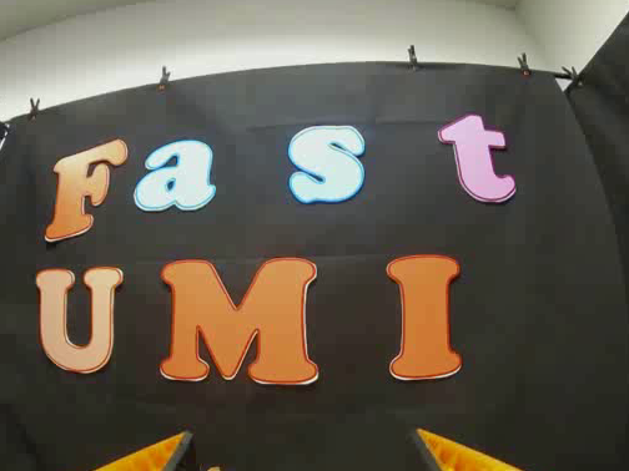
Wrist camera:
**What's the range from the camera to the point at x=443, y=11?**
Approximately 68.4 in

**What's the range from the camera to the point at x=149, y=337?**
Approximately 32.9 in

**What's the range from the camera to the point at x=531, y=9?**
Approximately 65.6 in

**What's the range from the camera to the point at x=346, y=254?**
Approximately 34.0 in

**What's the range from the camera to the point at x=562, y=264?**
Approximately 32.0 in

